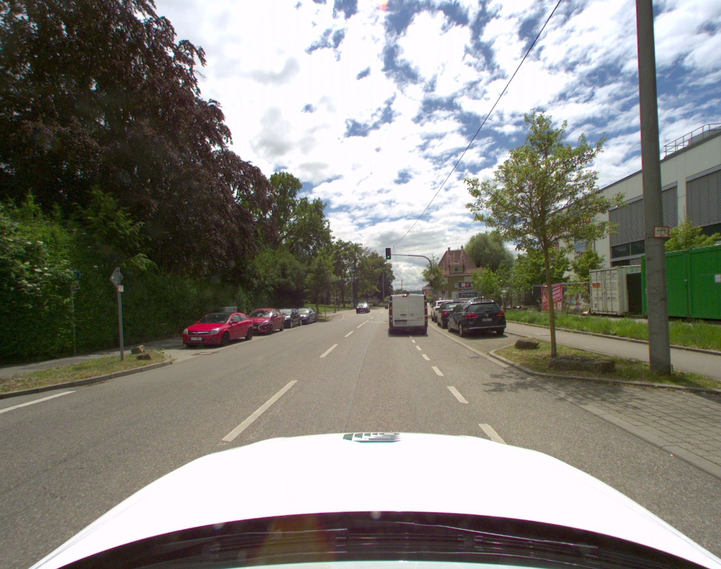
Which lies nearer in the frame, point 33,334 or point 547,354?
point 547,354

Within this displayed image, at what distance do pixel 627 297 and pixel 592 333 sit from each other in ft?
29.4

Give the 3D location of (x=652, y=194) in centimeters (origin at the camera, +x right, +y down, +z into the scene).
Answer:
(509, -154, 603)

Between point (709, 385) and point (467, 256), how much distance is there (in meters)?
73.1

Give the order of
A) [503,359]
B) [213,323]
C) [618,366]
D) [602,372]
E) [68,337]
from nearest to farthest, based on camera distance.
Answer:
1. [602,372]
2. [618,366]
3. [503,359]
4. [68,337]
5. [213,323]

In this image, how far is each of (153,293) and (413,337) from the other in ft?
41.1

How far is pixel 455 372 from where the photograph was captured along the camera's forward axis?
294 inches

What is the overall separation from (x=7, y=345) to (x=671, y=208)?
37781 millimetres

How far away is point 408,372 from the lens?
7500 millimetres

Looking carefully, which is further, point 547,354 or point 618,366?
point 547,354

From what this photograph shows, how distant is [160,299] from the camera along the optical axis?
17.2 metres

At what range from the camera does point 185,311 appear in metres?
19.2

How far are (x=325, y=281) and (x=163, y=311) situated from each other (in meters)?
19.7

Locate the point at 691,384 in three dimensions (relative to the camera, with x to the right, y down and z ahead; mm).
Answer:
(5149, 1540, 5238)

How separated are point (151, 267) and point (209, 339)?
14.6 ft

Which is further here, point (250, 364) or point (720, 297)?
point (720, 297)

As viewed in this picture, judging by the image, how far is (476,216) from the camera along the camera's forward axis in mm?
8938

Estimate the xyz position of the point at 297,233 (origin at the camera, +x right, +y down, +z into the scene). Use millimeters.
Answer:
(-7940, -6312, 44528)

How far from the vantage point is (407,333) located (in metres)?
17.0

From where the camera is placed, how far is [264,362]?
9.19 meters

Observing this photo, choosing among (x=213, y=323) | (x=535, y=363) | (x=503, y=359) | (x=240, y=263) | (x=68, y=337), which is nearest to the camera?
(x=535, y=363)

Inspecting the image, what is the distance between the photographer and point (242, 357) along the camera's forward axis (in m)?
10.7

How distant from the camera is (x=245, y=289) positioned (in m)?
28.1
